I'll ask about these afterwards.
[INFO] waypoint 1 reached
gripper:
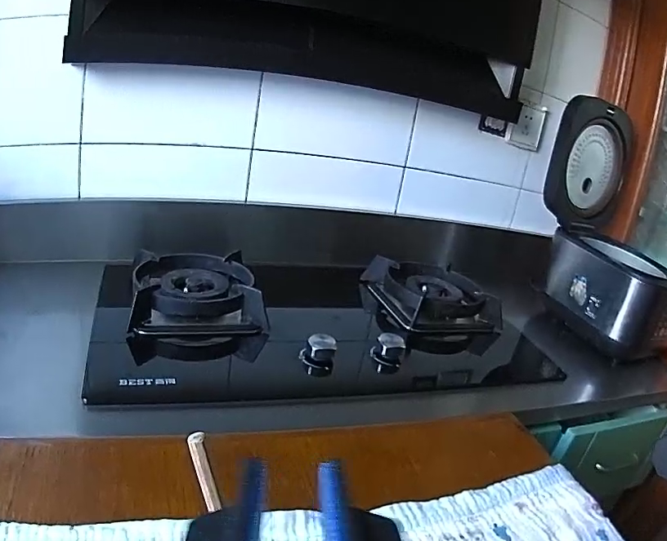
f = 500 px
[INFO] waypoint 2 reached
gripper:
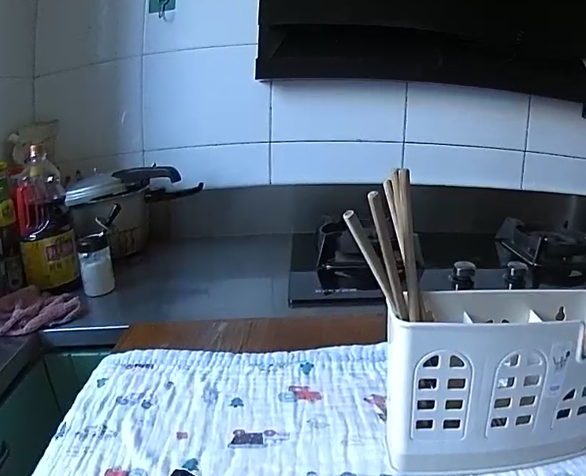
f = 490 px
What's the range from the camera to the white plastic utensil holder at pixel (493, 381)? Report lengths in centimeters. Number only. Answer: 32.9
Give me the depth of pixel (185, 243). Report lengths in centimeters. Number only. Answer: 117.8
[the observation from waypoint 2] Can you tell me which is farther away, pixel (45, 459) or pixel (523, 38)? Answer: pixel (523, 38)
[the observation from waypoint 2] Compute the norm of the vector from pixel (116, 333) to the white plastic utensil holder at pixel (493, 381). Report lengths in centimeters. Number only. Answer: 59.7
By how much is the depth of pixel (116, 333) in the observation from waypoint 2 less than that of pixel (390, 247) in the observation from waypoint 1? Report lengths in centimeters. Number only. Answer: 36.6
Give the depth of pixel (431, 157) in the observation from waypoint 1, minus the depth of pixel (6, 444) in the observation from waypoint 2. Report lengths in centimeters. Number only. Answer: 47.9
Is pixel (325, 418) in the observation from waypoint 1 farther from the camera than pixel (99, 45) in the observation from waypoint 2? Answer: Nope.
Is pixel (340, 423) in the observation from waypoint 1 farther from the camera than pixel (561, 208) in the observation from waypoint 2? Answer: Nope.
